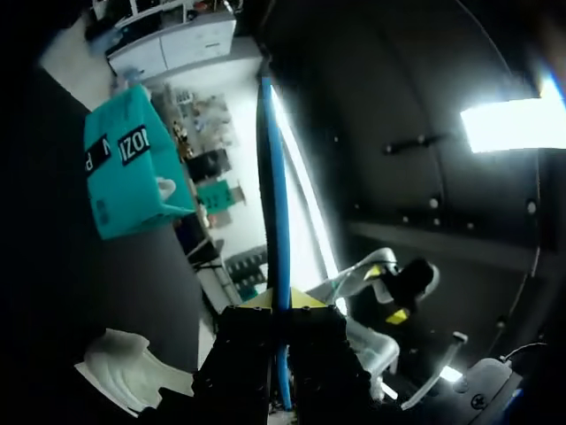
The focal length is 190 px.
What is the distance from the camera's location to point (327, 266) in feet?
11.65

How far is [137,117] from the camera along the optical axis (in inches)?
8.92

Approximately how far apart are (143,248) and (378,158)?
2.80m

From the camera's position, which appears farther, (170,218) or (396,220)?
(396,220)

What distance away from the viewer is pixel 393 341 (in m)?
0.45

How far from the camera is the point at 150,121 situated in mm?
371

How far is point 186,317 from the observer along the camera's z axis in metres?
0.47

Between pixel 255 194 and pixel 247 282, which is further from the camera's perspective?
pixel 255 194

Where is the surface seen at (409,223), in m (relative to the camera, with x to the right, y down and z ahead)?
(1.676, 0.084, 2.077)

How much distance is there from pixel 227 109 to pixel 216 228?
222.2 centimetres

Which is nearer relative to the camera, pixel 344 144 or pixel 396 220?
pixel 396 220

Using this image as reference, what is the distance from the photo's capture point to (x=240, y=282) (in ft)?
8.97

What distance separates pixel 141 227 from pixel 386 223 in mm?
2805

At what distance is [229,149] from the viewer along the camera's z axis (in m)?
3.03

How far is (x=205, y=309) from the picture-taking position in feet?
9.19

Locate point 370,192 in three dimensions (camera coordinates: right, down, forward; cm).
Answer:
(141.1, -39.8, 277.5)

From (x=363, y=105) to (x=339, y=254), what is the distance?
2764mm
